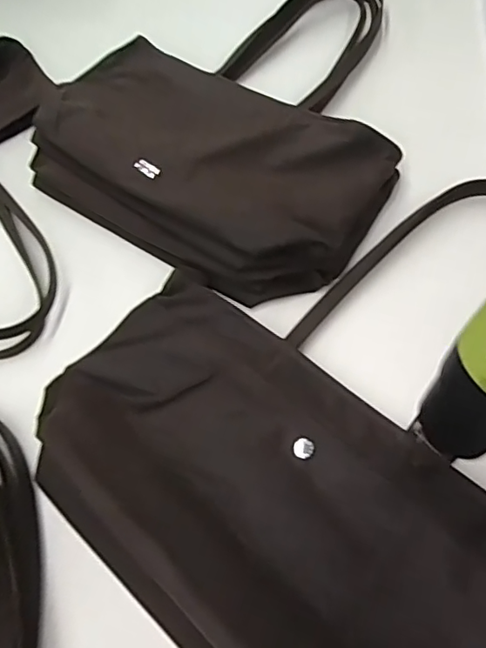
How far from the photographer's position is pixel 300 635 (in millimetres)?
396

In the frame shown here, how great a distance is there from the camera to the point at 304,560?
42.3 cm

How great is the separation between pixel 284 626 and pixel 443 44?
0.691m

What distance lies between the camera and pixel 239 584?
16.18 inches

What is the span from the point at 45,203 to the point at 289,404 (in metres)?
0.368

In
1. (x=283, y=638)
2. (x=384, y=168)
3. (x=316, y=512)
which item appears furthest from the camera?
(x=384, y=168)

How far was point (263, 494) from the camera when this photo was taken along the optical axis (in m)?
0.449

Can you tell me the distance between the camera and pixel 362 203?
21.60 inches

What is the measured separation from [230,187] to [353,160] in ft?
0.435

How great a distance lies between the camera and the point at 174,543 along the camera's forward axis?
1.385ft

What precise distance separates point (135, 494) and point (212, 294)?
19.2 cm

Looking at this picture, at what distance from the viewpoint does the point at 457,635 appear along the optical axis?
400mm

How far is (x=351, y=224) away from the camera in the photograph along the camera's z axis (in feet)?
1.762

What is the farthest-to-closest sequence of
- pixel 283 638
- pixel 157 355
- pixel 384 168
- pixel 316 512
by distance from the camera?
pixel 384 168 → pixel 157 355 → pixel 316 512 → pixel 283 638

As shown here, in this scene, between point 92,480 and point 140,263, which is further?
point 140,263

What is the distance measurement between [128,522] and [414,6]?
72.7 cm

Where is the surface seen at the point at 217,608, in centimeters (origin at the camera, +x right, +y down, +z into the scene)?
(-1.7, 19.0, 40.0)

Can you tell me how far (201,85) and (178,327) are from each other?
0.325 m

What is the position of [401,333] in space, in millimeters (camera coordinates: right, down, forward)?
(168, 8, 579)

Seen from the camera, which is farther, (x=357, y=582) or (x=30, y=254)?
(x=30, y=254)

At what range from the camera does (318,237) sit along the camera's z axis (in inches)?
20.04

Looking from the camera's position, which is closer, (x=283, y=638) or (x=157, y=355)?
(x=283, y=638)

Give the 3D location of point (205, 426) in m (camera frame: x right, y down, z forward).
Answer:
(-0.031, 0.084, 0.477)
